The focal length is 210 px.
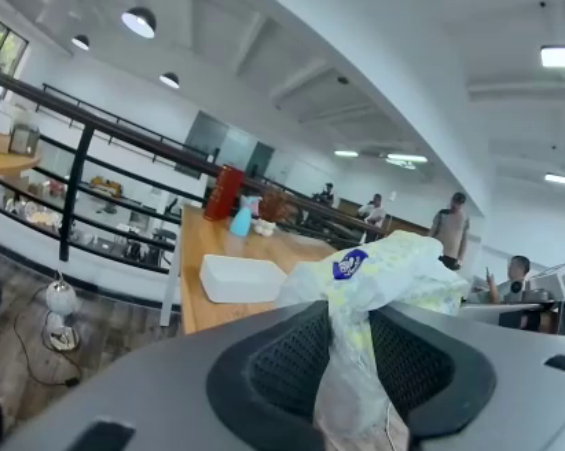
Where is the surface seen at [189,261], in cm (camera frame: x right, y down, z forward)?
(-26.7, 10.5, 60.4)

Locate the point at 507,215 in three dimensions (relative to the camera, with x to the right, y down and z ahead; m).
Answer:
(4.711, -0.066, 2.787)

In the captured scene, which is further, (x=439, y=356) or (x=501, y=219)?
(x=501, y=219)

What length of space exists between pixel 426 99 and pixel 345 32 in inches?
50.09

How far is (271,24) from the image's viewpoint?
9.306 ft

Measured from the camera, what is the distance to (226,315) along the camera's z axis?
0.456 meters

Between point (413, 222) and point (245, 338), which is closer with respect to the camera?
point (245, 338)

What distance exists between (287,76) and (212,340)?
5.581 metres

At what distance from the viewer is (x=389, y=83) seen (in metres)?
1.459

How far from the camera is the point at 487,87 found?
151.3 centimetres

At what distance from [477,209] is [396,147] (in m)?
2.762

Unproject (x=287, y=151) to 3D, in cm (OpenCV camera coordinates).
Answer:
(11.4, -237.7, 657.2)

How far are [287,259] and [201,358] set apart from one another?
880 mm

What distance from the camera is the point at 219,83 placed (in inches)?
204.21

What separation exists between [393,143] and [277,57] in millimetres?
3718

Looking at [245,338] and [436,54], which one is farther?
[436,54]

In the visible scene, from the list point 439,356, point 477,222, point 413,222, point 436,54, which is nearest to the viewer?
point 439,356

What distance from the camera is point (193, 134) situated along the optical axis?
5.799 metres

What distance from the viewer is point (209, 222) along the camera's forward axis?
101.2 cm

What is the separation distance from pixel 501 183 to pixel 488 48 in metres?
3.396

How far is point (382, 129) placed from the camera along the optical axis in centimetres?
451.2

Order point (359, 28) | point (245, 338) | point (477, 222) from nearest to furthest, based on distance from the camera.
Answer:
point (245, 338) → point (359, 28) → point (477, 222)

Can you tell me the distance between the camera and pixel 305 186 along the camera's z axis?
22.690 feet
